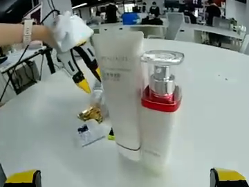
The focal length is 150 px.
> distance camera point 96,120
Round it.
Approximately 31 cm.
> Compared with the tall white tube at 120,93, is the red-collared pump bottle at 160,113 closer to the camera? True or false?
True.
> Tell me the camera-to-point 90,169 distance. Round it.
Estimated at 21 cm.
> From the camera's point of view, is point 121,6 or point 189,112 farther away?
point 121,6
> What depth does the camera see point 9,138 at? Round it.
The camera is 28 cm from point 9,138.
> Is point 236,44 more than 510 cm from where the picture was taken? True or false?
False.
